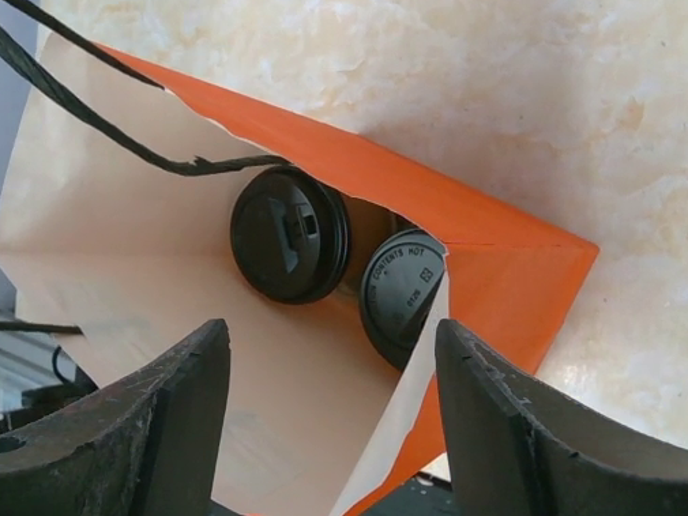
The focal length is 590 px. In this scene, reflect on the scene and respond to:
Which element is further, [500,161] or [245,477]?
[500,161]

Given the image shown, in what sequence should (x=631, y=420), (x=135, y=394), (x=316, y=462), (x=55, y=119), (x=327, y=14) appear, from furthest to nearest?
(x=327, y=14) → (x=631, y=420) → (x=55, y=119) → (x=316, y=462) → (x=135, y=394)

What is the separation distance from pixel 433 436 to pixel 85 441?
17.1 centimetres

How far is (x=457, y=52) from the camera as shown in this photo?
43.6 centimetres

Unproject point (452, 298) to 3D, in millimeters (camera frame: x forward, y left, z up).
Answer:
(187, -35, -13)

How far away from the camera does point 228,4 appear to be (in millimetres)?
553

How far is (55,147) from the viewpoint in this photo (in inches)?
11.06

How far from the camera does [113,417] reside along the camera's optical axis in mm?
84

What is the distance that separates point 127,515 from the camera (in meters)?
0.076

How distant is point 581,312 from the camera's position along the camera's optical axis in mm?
395

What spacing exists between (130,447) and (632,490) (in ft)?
0.196

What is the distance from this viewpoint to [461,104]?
1.428ft

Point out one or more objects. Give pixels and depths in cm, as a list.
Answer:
- table (655, 121): 36.8 cm

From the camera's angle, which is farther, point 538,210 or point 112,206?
point 538,210

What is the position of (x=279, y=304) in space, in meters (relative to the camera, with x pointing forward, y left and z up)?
(0.376, 0.041, -0.029)

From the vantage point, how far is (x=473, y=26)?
0.429m

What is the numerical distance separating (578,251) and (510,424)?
0.273 metres

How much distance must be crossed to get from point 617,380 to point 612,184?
12.8 cm
